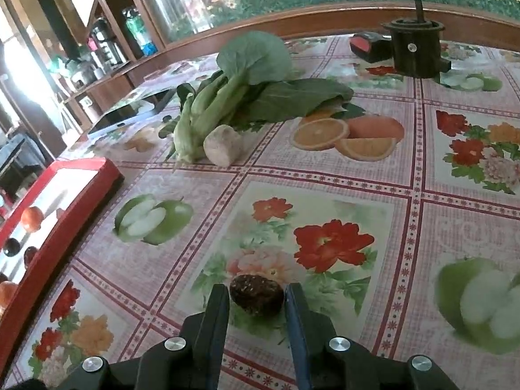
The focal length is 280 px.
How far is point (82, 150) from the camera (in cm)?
39.6
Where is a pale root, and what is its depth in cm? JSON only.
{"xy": [224, 145], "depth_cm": 20.0}
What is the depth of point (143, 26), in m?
1.07
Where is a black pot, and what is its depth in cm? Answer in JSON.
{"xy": [416, 44], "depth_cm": 20.2}
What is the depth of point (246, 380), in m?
0.11
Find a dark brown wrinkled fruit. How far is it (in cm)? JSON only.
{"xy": [257, 295], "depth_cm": 12.1}
